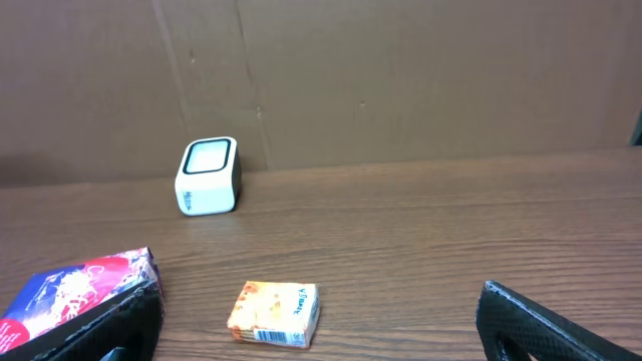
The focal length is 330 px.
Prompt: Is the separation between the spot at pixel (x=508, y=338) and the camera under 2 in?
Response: Nope.

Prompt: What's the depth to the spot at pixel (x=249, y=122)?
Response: 24.4 in.

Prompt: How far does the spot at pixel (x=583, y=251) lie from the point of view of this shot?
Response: 14.1 in.

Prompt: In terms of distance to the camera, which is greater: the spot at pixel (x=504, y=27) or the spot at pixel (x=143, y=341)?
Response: The spot at pixel (x=504, y=27).

